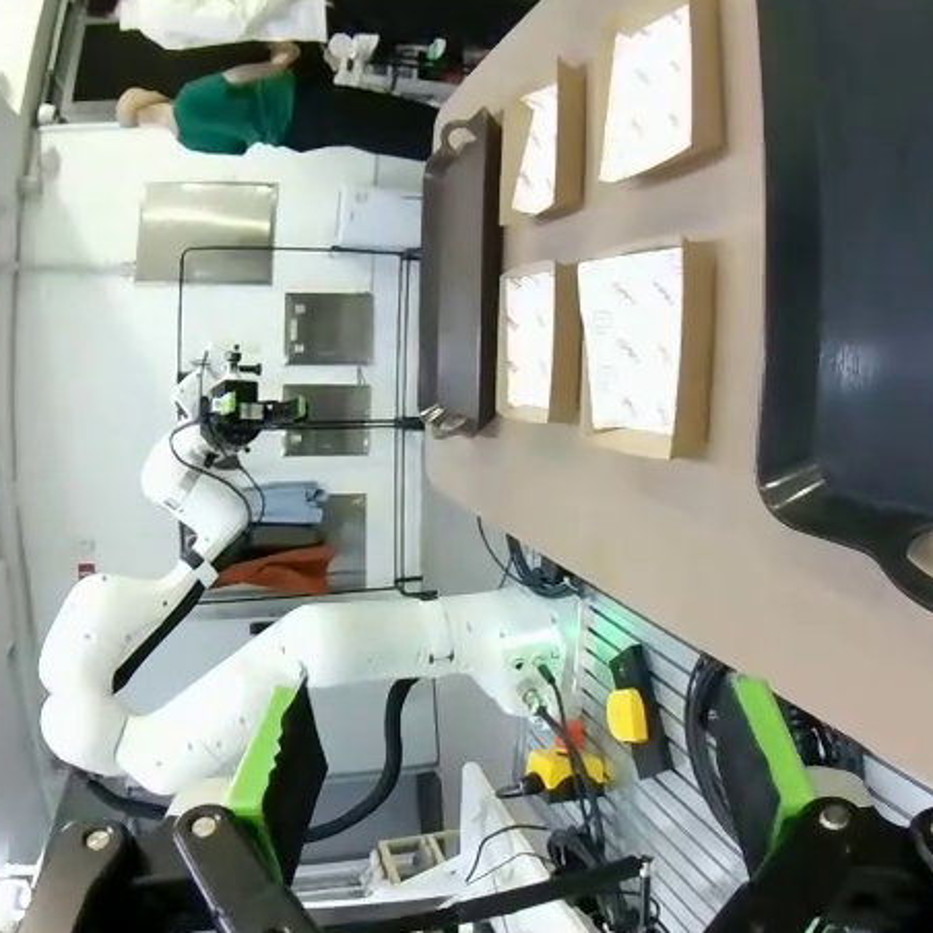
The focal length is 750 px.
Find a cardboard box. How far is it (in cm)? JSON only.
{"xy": [645, 298], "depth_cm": 50.3}
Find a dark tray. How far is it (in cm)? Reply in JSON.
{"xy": [461, 192], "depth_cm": 92.9}
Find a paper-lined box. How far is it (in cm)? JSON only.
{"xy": [543, 168], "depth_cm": 64.9}
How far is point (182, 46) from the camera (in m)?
1.806
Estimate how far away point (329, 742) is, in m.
4.160
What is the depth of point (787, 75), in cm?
34.7
